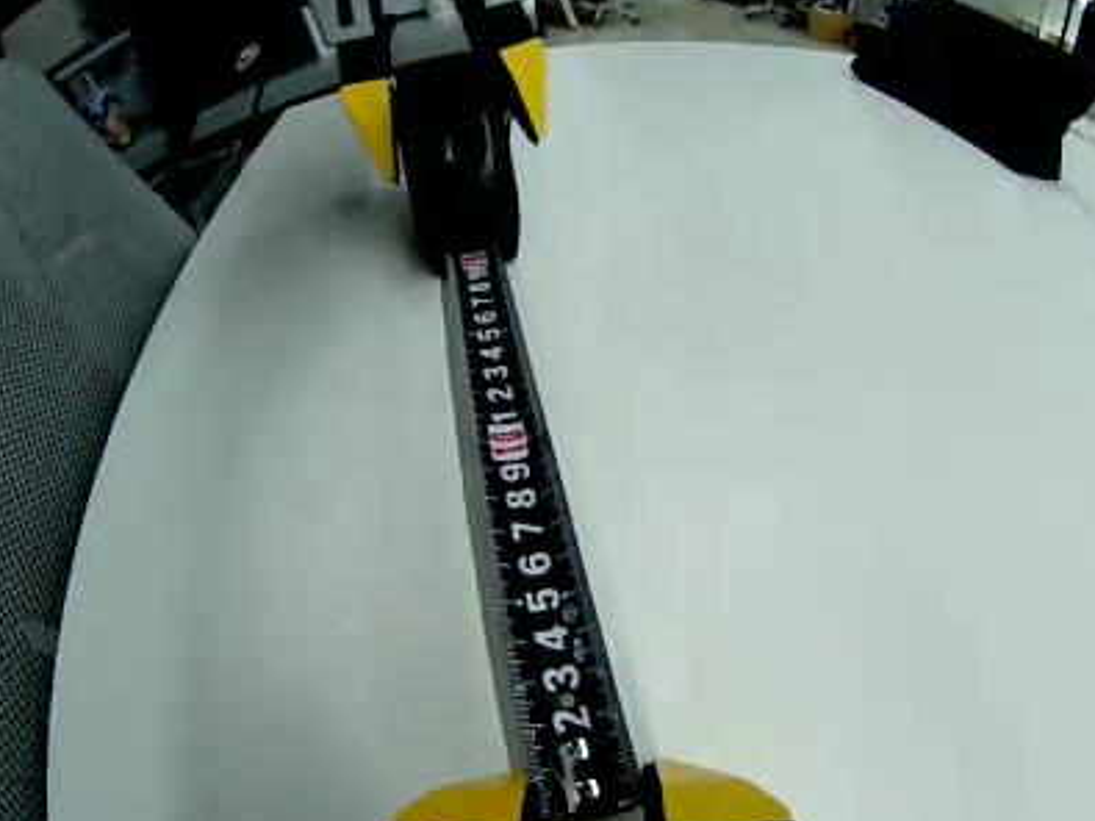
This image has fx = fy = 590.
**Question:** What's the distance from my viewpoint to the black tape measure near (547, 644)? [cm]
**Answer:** Around 13.5 centimetres.

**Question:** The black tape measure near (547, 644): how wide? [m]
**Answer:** Around 0.024 metres.

